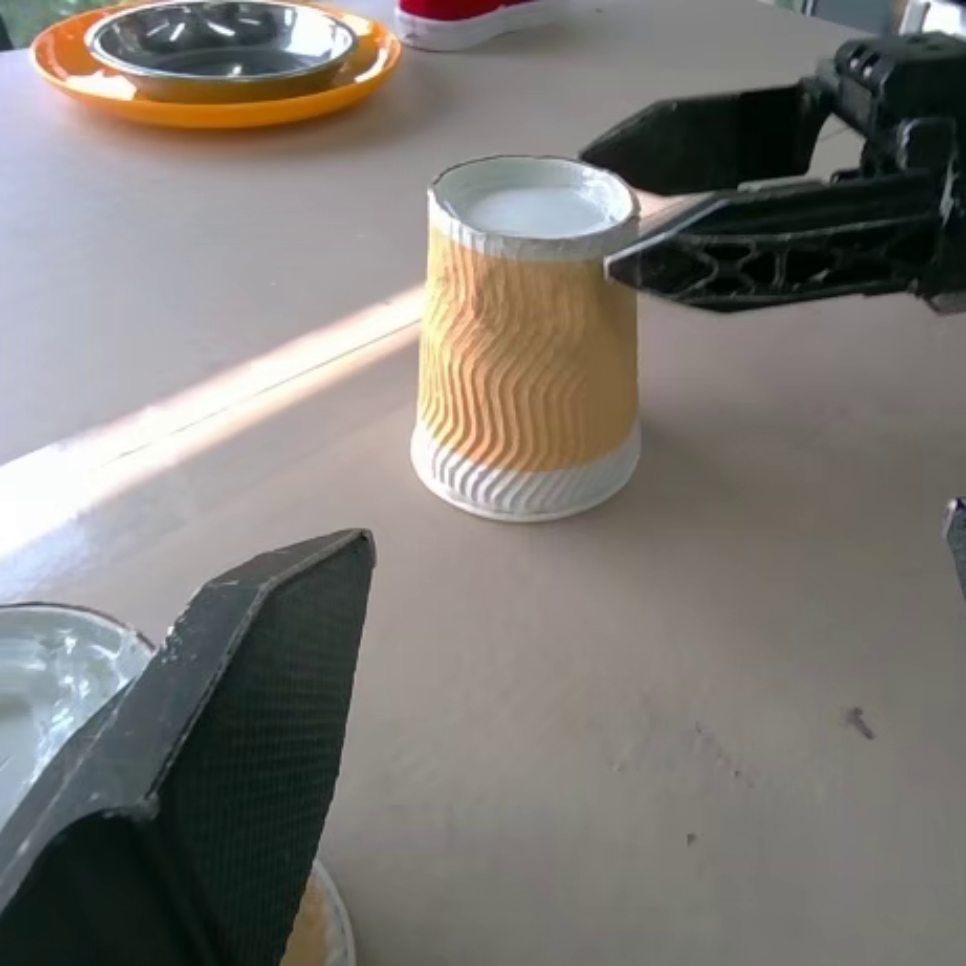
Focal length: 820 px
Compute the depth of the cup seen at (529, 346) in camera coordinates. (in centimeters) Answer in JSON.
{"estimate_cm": 22.5}
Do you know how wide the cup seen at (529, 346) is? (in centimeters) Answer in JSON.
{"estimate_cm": 6.3}
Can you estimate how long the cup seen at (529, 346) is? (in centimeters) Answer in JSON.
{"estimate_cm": 10.6}
